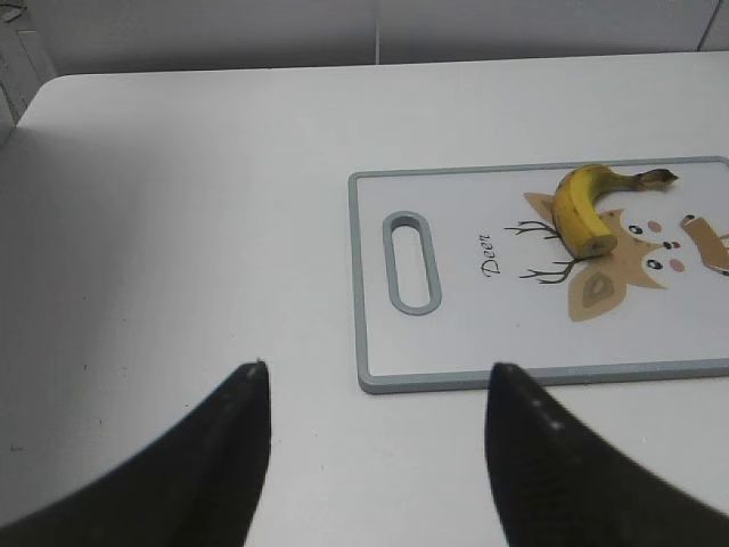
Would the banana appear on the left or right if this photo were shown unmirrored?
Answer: Right
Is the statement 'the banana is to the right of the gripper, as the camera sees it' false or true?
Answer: True
